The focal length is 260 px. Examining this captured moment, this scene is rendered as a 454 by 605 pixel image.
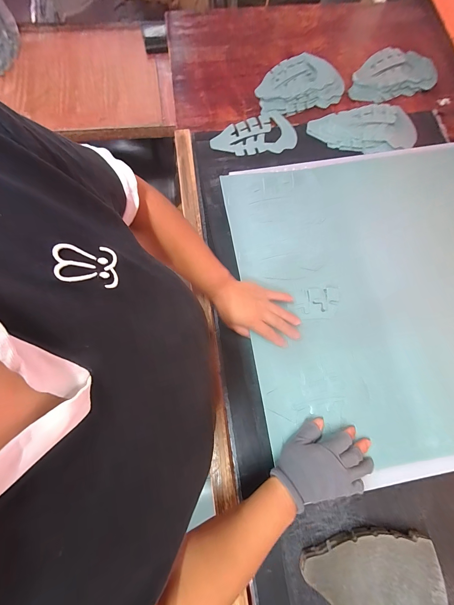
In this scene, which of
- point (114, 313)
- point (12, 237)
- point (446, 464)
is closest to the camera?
point (12, 237)

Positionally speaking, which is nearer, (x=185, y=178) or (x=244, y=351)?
(x=244, y=351)

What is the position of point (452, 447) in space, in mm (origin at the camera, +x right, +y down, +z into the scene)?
(349, 224, 397)

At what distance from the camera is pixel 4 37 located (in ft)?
2.78

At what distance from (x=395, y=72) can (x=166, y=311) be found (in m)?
0.83

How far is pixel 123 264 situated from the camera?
0.626ft

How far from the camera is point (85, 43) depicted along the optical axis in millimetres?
945

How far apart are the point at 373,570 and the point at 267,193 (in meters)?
0.63

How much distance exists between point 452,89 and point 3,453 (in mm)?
1038

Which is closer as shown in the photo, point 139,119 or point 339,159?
point 339,159

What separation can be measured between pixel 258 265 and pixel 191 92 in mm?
492

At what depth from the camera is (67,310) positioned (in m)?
0.15

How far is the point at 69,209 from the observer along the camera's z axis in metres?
0.17

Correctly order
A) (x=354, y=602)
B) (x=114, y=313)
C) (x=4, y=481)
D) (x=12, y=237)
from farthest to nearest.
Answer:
(x=354, y=602) > (x=114, y=313) > (x=12, y=237) > (x=4, y=481)

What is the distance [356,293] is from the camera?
455mm

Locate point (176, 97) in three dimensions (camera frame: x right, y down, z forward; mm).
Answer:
(-123, -494, 620)

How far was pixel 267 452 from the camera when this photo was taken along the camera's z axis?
0.42 meters

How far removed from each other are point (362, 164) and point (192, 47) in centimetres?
54.5

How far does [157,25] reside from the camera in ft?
2.98

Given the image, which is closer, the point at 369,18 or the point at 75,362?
the point at 75,362

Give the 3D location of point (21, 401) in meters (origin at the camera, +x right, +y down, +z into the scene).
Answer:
(-0.108, 0.052, 0.135)

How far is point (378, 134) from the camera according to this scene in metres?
0.57

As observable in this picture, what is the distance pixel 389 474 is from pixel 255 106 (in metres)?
0.78
